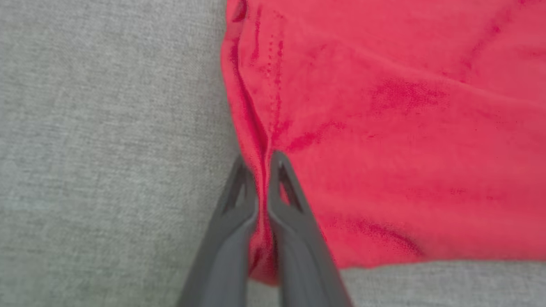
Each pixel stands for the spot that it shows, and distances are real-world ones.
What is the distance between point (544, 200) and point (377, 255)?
8.8 centimetres

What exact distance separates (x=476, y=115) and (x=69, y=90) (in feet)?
0.566

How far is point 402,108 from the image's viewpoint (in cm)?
14.9

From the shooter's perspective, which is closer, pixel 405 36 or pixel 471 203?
pixel 471 203

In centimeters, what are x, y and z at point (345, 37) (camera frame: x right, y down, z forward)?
(3.6, -5.7, 16.5)

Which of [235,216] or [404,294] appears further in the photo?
[404,294]

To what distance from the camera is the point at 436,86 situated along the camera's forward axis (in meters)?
0.154

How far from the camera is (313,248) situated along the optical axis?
71 mm

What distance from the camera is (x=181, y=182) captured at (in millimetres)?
116

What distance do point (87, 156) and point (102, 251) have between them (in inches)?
1.26

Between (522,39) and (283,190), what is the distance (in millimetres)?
196

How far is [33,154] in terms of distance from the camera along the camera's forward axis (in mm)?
109

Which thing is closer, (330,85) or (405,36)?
(330,85)

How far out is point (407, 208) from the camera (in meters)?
0.132

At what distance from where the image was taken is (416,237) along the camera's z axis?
128 millimetres

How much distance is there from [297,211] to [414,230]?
6.8 centimetres

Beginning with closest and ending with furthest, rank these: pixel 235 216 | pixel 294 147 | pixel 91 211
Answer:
pixel 235 216, pixel 91 211, pixel 294 147

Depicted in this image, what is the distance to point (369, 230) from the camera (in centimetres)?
12.5

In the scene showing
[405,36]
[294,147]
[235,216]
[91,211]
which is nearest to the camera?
[235,216]

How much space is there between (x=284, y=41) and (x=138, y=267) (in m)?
0.103

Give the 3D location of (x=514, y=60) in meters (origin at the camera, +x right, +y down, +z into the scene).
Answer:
(0.136, -0.053, 0.187)

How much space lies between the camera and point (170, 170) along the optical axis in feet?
0.384

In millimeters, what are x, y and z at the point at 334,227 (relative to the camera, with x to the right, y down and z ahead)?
(22, 26, 120)
